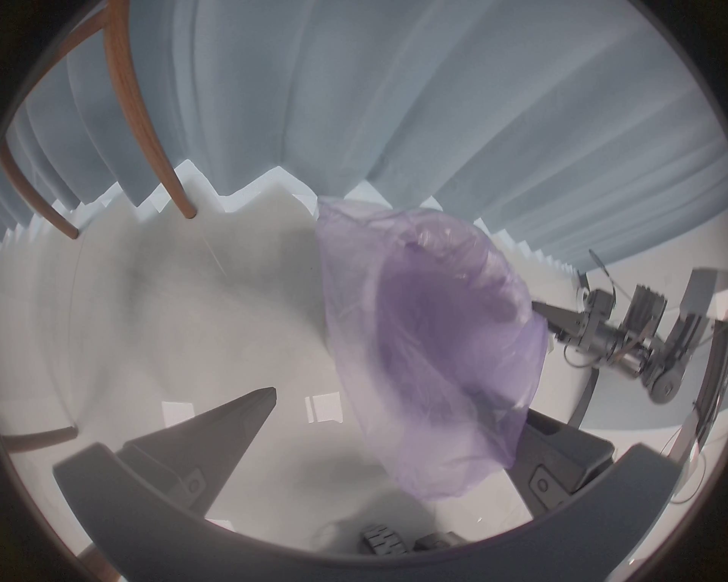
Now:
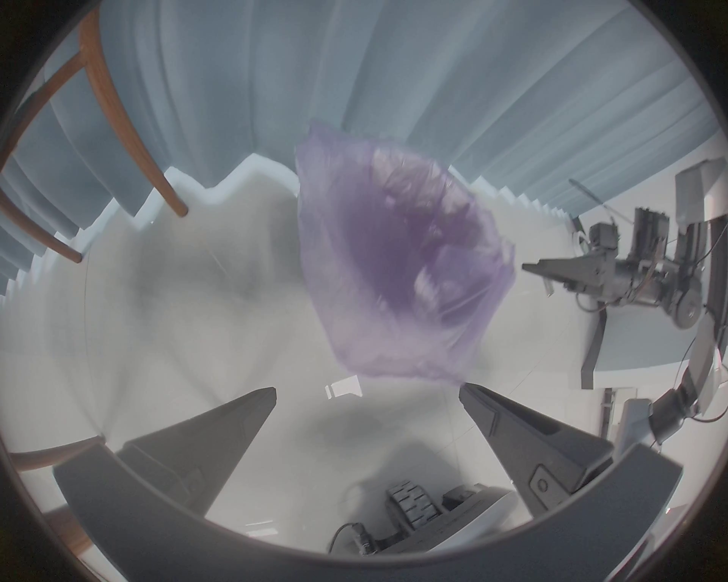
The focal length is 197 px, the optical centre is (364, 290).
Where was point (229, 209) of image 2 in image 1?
[242, 221]
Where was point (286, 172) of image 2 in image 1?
[309, 193]
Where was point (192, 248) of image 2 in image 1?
[194, 257]
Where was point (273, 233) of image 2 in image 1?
[285, 259]
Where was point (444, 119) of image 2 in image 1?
[484, 170]
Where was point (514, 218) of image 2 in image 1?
[526, 274]
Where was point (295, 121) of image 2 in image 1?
[333, 144]
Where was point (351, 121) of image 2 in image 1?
[390, 154]
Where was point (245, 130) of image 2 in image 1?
[275, 138]
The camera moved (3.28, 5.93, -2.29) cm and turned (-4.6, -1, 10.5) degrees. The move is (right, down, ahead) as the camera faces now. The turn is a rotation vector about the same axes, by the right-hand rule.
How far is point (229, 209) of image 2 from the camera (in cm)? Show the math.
Same point in image 1: (242, 221)
Lens distortion: too large to triangulate
Depth ≈ 35.9 cm
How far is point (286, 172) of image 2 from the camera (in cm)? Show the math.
Same point in image 1: (309, 193)
Lens distortion: too large to triangulate
Depth ≈ 41.8 cm
